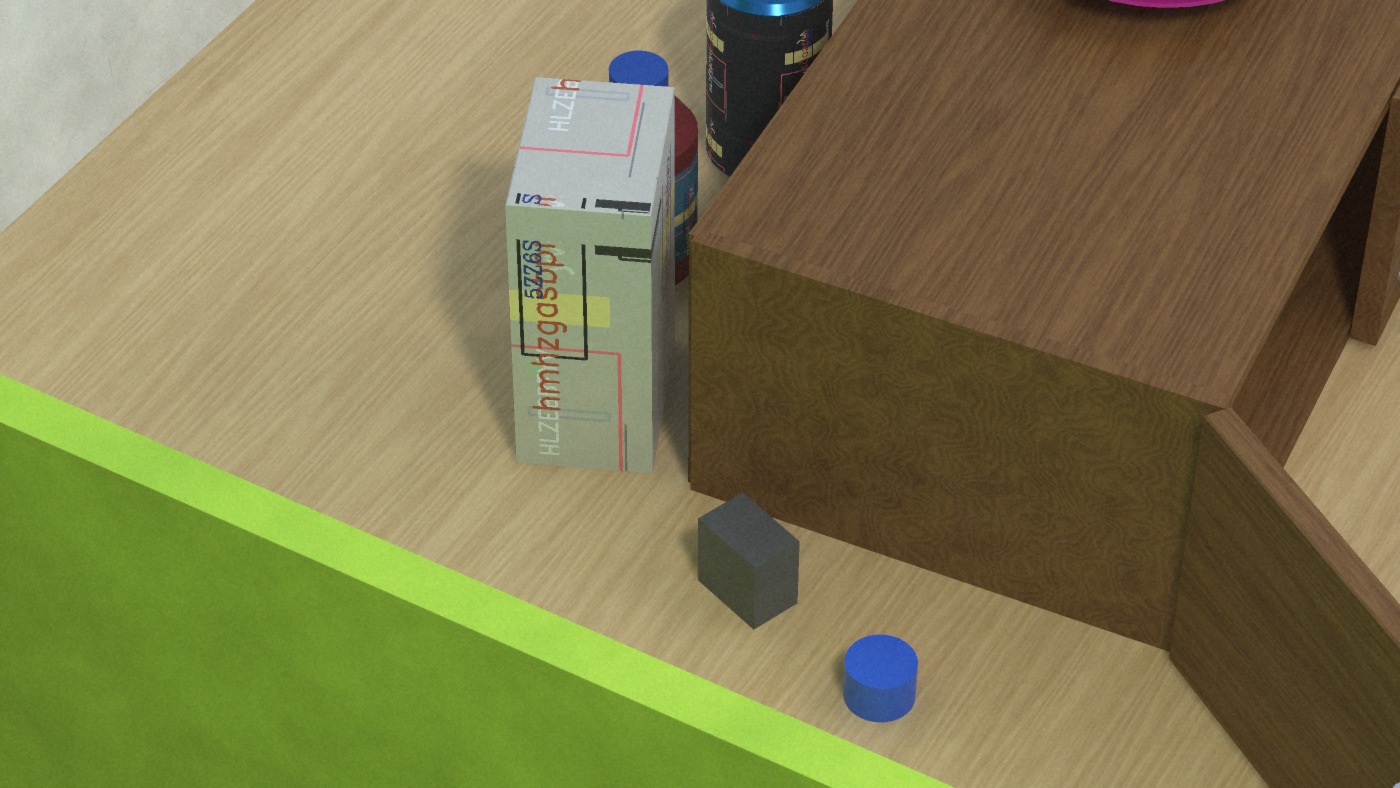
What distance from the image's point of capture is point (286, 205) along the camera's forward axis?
1.913 m

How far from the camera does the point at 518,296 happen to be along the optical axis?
1.695 m

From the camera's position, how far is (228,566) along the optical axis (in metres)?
1.267

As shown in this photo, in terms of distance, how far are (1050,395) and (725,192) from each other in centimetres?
18.5

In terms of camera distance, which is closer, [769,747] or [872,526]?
[769,747]

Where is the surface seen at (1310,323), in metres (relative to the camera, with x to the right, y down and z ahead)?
(0.313, -0.036, 1.836)

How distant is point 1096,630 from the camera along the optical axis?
1.693m

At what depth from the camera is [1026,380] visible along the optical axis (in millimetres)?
1611

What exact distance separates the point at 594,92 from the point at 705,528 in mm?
216

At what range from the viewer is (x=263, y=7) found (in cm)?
203.8

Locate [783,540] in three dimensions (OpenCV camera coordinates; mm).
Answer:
(39, 68, 1676)

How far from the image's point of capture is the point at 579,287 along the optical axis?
1687 mm

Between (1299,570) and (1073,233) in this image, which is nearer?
(1299,570)

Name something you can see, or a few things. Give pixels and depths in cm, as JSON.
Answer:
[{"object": "cylinder", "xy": [880, 678], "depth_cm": 163.9}]

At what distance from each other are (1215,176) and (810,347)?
20.9 cm

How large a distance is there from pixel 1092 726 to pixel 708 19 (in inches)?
17.79

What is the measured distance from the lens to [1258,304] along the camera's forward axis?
5.310 ft

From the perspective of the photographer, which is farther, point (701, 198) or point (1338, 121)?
point (701, 198)
